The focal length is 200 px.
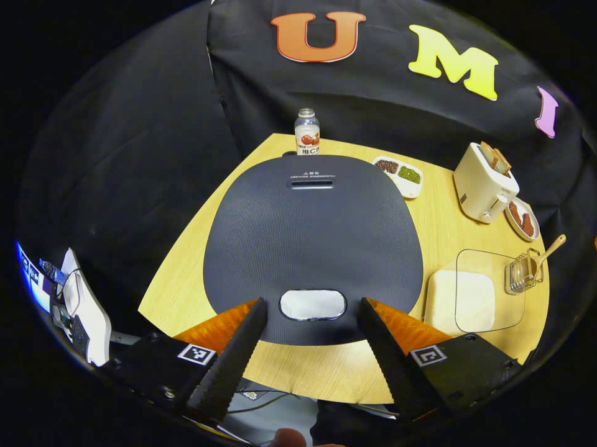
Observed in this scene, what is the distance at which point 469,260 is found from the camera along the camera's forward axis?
0.240m

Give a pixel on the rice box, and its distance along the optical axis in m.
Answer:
(471, 302), 0.232 m

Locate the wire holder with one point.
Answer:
[523,273]

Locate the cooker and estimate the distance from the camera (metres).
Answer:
(312,245), 0.172 metres

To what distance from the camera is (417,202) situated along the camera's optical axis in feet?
1.364

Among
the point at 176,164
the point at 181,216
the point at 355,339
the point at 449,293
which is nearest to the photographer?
the point at 355,339

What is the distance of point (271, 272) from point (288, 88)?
0.718 metres

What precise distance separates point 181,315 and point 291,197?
34.5cm

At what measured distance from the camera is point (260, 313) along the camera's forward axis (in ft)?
0.430

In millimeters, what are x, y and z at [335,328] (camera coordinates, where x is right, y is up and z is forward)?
(27, -93, 132)

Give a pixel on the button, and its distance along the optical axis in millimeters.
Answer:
(313, 305), 144 millimeters

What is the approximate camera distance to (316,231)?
7.04 inches

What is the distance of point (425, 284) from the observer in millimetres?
295

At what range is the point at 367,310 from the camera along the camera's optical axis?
123 mm

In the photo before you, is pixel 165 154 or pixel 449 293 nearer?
pixel 449 293

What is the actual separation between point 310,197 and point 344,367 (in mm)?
295

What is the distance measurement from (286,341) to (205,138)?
0.854 metres

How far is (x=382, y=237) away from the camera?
0.170 m

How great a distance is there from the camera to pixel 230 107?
0.684 m

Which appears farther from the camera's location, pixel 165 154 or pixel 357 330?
pixel 165 154

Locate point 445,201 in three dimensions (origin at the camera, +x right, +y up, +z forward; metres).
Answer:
(0.380, 0.068, 0.412)
